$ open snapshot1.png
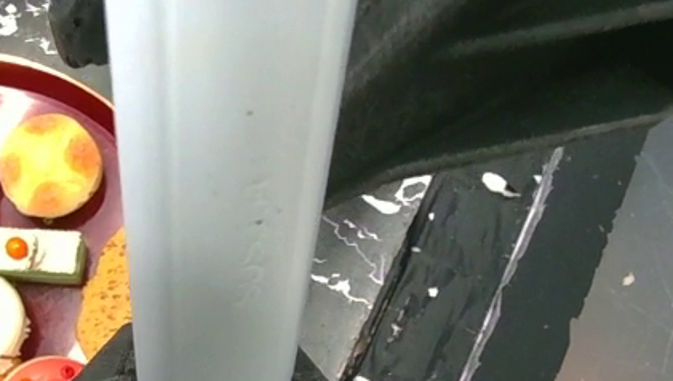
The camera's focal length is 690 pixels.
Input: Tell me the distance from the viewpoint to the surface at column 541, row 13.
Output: 9.8cm.
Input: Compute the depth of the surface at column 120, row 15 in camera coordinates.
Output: 7.2cm.
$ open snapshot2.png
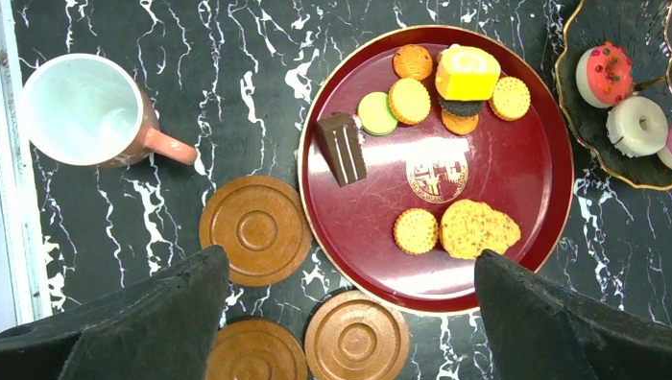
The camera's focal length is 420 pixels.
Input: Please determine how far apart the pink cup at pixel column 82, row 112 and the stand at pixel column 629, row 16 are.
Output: 59.5cm.
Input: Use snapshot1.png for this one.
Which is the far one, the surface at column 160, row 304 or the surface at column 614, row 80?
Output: The surface at column 614, row 80.
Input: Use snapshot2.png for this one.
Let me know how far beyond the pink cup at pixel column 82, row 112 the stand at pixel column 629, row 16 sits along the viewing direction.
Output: 11.4cm.
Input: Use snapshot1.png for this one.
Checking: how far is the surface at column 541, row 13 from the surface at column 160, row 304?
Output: 6.3cm.
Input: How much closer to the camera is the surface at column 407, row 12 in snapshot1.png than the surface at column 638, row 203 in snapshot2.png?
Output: 40.0cm.
